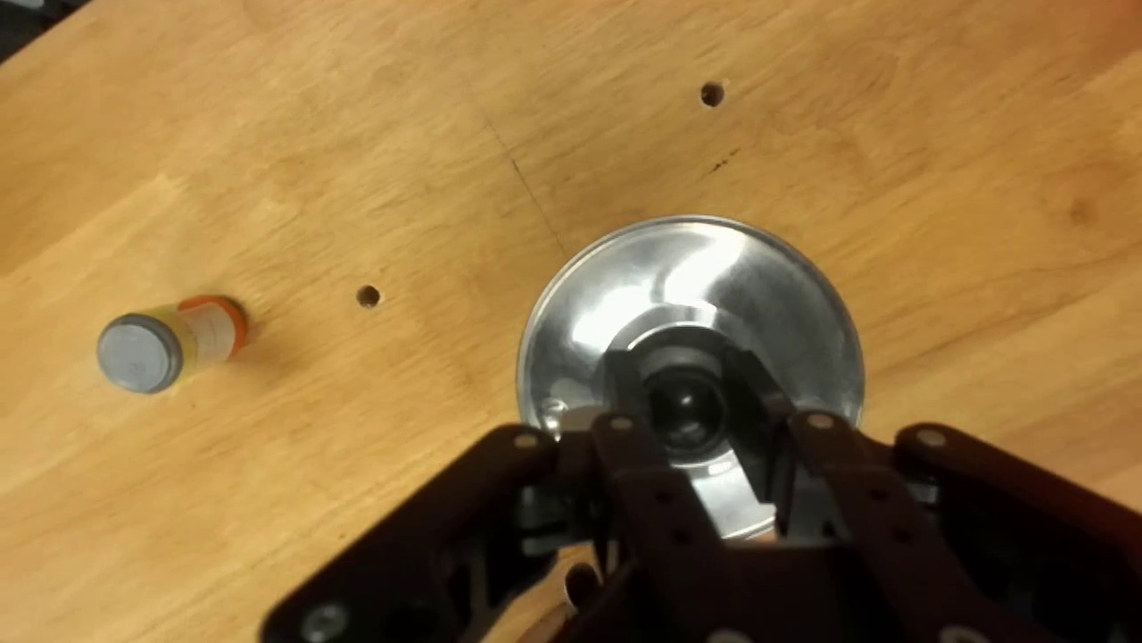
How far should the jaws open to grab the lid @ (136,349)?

The span of the lid @ (136,349) from edge to edge is 2.7 cm.

